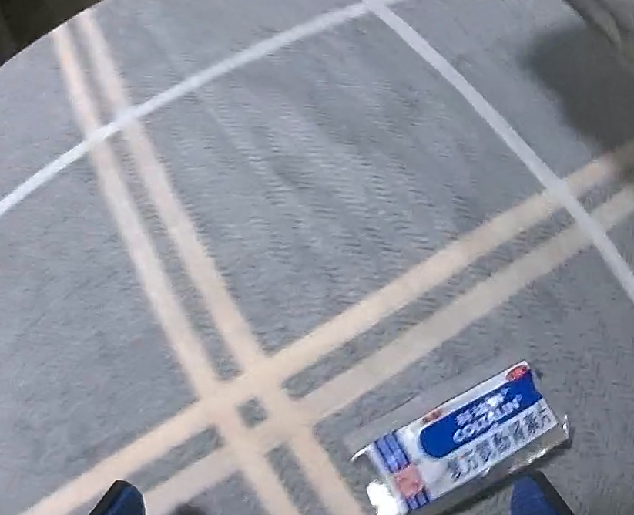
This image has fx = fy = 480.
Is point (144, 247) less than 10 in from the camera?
Yes
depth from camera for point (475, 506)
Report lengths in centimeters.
10.9
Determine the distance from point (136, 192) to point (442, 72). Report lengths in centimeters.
12.2
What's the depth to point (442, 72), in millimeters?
172
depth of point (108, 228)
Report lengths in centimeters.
15.4
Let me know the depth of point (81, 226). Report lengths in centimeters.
15.5
